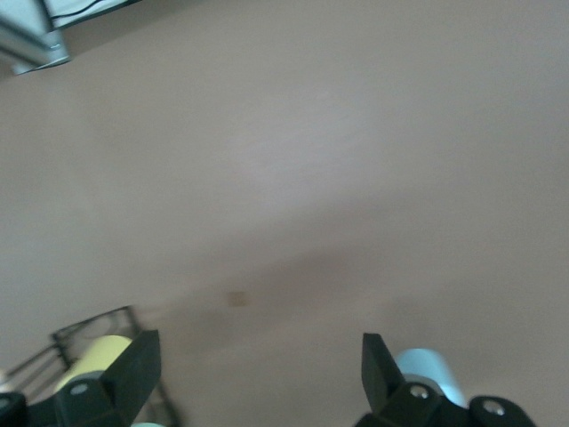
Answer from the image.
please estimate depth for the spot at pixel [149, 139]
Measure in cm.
The camera is 50.5 cm from the spot at pixel [149, 139].
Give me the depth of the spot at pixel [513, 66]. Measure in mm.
It's about 476 mm away.
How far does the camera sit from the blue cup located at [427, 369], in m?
Maybe 0.480 m.
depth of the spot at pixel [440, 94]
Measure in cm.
Close to 48.3 cm.
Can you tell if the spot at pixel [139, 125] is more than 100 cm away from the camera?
no
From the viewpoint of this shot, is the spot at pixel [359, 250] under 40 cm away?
no
